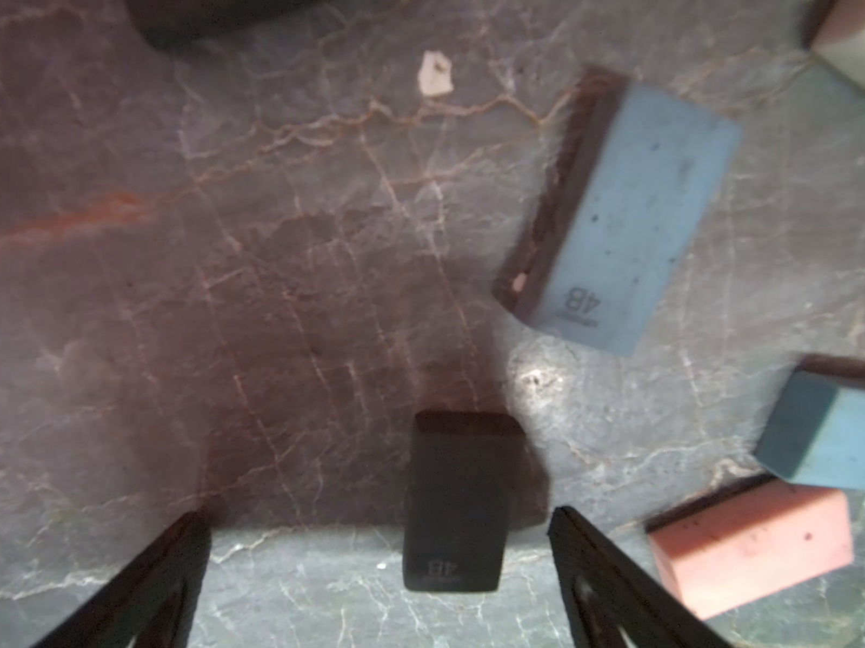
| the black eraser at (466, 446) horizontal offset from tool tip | Right by 2 cm. |
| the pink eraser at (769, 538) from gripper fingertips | 10 cm. |
